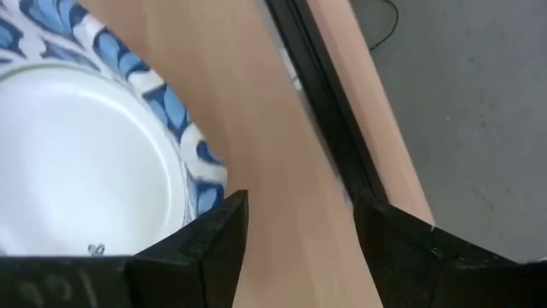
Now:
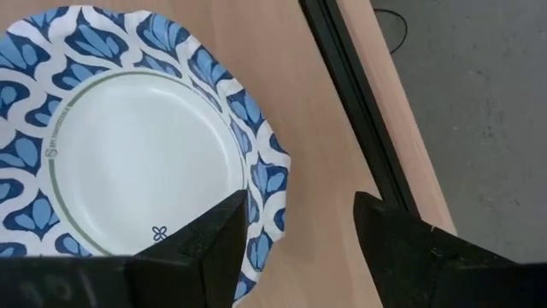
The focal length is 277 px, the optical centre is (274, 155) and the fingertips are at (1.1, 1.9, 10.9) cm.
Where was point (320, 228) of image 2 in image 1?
[280, 242]
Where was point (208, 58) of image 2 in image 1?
[113, 45]
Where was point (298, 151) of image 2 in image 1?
[249, 155]
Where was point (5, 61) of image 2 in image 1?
out of view
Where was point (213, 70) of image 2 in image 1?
[121, 60]
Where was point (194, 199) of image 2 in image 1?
[130, 214]
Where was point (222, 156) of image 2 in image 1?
[158, 160]
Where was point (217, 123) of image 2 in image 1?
[150, 127]
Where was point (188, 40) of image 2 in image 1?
[85, 21]
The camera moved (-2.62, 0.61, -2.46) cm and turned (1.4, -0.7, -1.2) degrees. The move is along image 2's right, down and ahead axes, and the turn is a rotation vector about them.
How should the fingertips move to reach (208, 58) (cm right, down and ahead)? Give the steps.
In image 1: (113, 45)
Lens distortion: small
With the camera's turn undone = (113, 45) rotated by (-1.4, 0.7, 1.2) degrees = (121, 50)
Parallax in x = 121 - 208 = -87 px
Pixels from centre = 121 - 274 = -153 px
Depth = (focal length · move right - pixels from centre · move ahead) / parallax = (277 · (-2.62) - (-153) · (-2.46)) / (-87) = (-725.74 - 376.38) / (-87) = -1102.12 / (-87) = 12.7 cm
Right of the camera = (x - centre x) · depth / focal length = (208 - 274) · 12.7 / 277 = -3.0 cm
Down from the camera = (y - centre y) · depth / focal length = (58 - 155) · 12.7 / 277 = -4.4 cm
Offset = (right, down, depth) - fingertips = (-3.0, -4.4, 12.7) - (1.1, 1.9, 10.9) = (-4.1, -6.3, 1.8) cm
If I closed now, would that point be between the fingertips? no
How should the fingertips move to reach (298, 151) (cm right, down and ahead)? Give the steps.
In image 1: (249, 155)
Lens distortion: small
With the camera's turn undone = (249, 155) rotated by (-1.4, 0.7, 1.2) degrees = (252, 161)
Parallax in x = 252 - 298 = -46 px
Pixels from centre = 252 - 274 = -22 px
Depth = (focal length · move right - pixels from centre · move ahead) / parallax = (277 · (-2.62) - (-22) · (-2.46)) / (-46) = (-725.74 - 54.12) / (-46) = -779.86 / (-46) = 17.0 cm
Right of the camera = (x - centre x) · depth / focal length = (298 - 274) · 17.0 / 277 = 1.5 cm
Down from the camera = (y - centre y) · depth / focal length = (151 - 155) · 17.0 / 277 = -0.2 cm
Offset = (right, down, depth) - fingertips = (1.5, -0.2, 17.0) - (1.1, 1.9, 10.9) = (0.4, -2.1, 6.1) cm
If I closed now, would that point be between the fingertips? no
